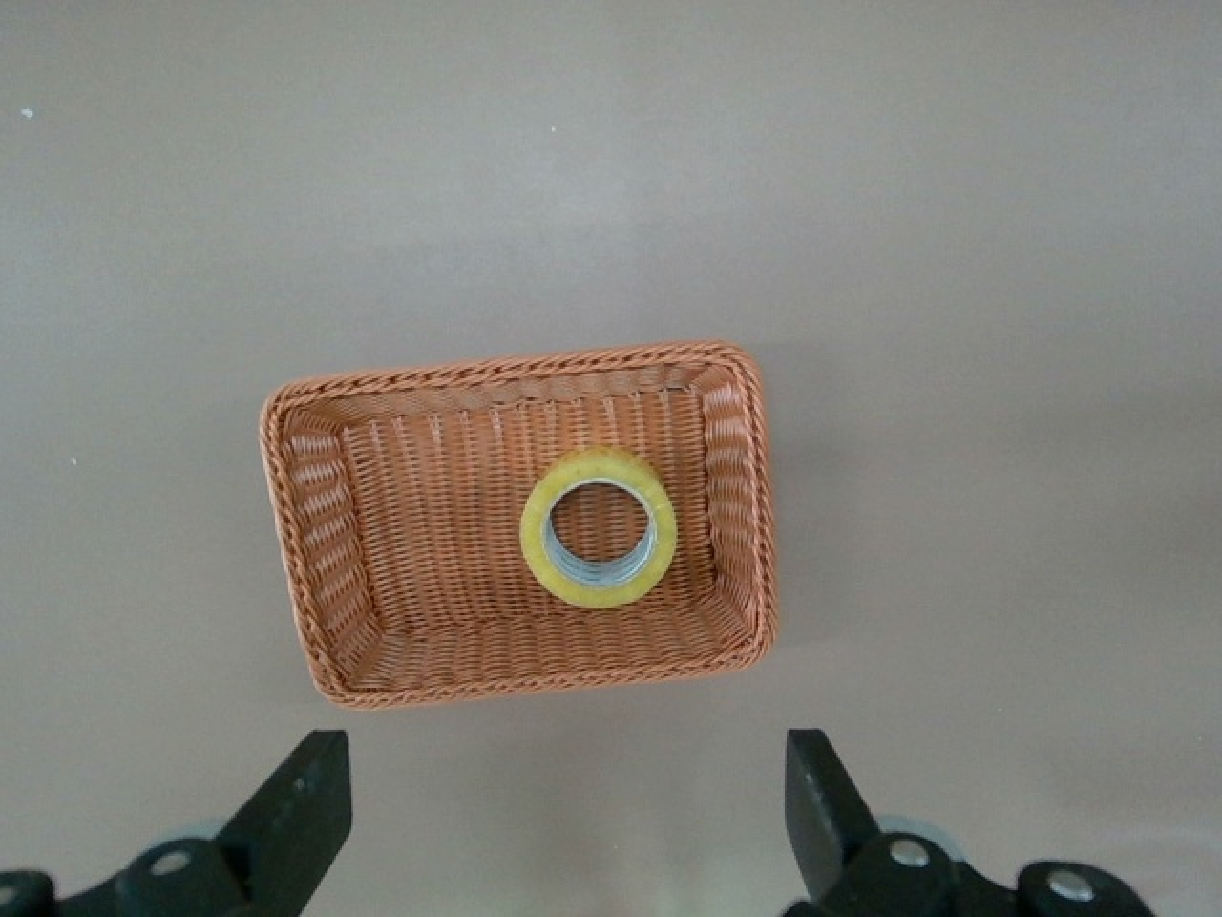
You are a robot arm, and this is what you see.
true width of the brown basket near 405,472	9.5 inches
